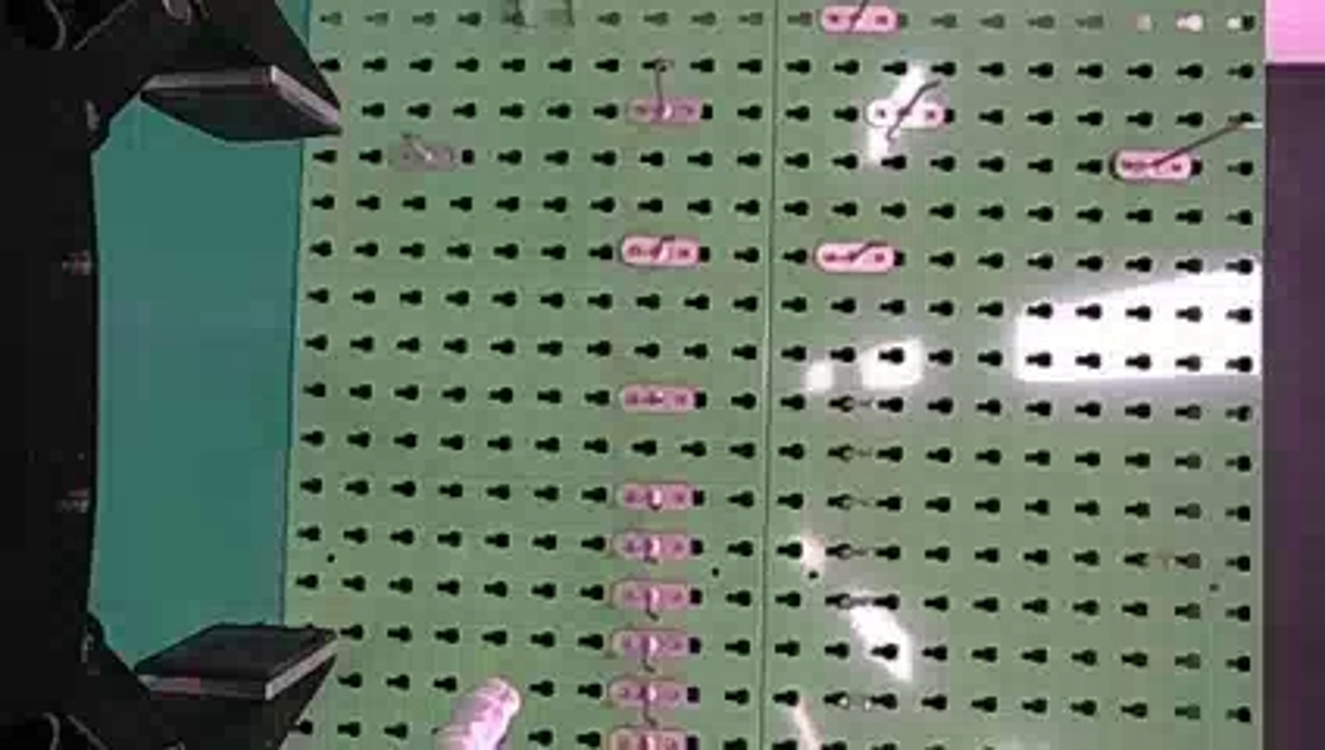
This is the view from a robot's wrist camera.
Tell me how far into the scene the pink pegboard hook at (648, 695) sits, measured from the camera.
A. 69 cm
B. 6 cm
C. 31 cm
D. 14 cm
A
